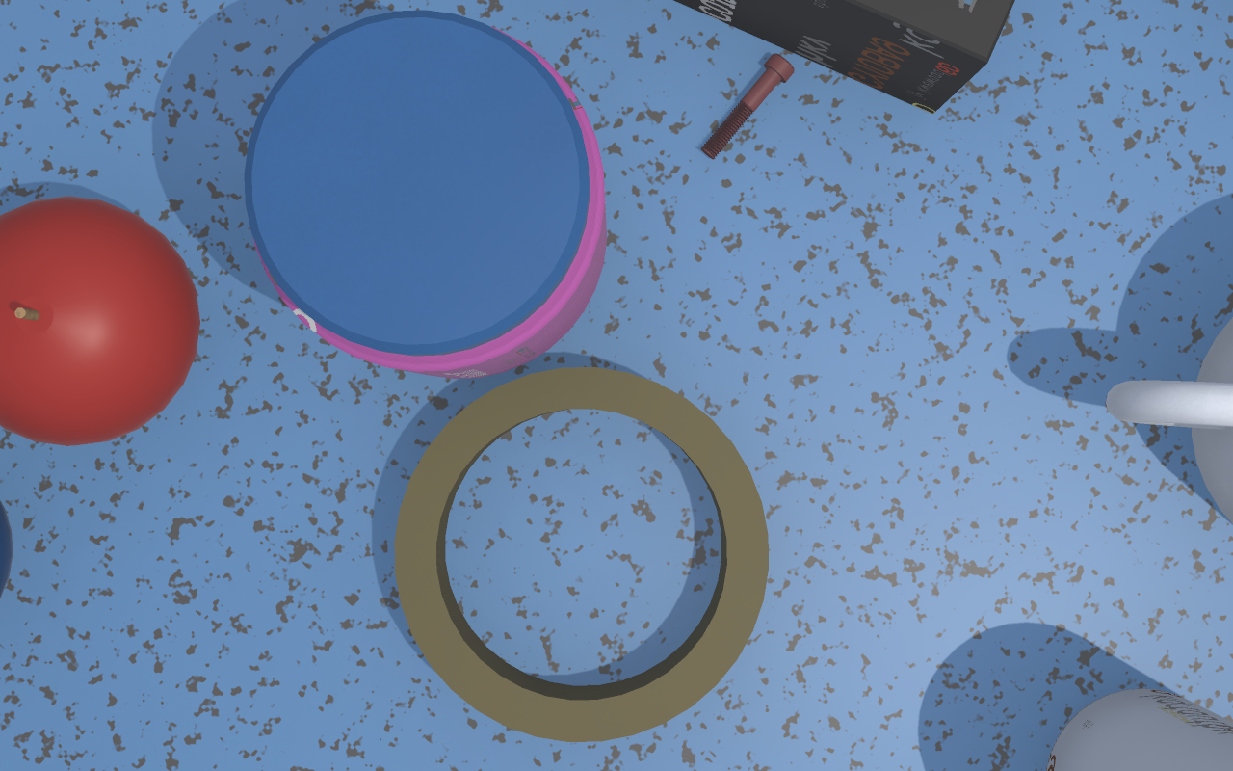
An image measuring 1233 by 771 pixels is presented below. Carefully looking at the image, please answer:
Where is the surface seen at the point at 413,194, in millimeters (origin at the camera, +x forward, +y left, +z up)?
(367, 43, 40)

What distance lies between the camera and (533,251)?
0.367 metres

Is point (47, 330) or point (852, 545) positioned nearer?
point (47, 330)

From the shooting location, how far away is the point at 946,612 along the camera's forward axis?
478 mm

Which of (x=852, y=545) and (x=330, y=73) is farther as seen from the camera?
(x=852, y=545)

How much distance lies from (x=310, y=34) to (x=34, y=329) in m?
0.117

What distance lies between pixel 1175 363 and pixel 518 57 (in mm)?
217

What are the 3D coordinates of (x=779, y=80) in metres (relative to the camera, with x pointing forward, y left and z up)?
(0.476, -0.045, 0.083)

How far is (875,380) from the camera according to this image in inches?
18.87

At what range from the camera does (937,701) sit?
18.82 inches

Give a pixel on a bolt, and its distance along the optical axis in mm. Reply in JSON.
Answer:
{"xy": [749, 103], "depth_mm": 474}

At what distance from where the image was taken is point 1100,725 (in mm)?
453

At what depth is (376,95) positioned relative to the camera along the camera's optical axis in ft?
1.205

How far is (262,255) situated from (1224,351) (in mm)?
257

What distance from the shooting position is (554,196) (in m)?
0.367

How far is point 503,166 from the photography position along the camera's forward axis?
367mm

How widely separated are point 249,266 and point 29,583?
10.6cm

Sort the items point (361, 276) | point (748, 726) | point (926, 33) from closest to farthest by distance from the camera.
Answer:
point (361, 276), point (926, 33), point (748, 726)
